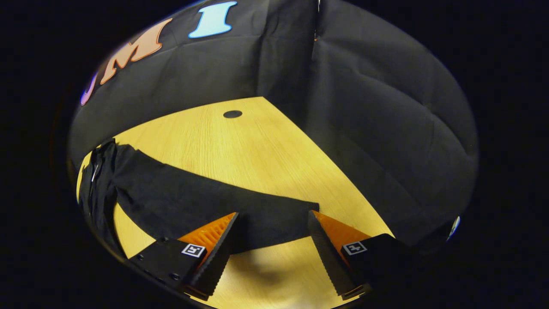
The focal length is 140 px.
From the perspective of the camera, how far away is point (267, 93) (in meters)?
0.538

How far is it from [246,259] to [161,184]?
177 mm

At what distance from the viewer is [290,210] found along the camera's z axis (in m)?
0.157

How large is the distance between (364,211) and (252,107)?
0.397 m

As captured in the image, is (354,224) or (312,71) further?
(312,71)

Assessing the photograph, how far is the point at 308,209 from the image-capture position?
0.518 ft

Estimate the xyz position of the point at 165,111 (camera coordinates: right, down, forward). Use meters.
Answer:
(-0.414, -0.250, 0.393)

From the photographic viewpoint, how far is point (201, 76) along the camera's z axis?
36.6 centimetres

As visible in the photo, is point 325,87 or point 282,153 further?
point 325,87

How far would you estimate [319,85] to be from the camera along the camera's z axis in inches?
21.60

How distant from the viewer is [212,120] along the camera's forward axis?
0.319 m

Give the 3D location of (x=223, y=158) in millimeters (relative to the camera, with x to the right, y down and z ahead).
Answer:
(-78, -18, 222)

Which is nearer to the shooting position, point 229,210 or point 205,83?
point 229,210

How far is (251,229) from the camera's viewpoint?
0.140 metres

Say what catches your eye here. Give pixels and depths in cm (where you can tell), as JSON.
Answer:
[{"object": "wooden tabletop", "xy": [257, 145], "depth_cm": 24.6}, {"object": "garment", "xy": [96, 180]}]

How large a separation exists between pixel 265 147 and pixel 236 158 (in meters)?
0.056

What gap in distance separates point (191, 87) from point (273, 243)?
577 mm

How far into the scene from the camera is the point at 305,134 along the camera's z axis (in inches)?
10.76
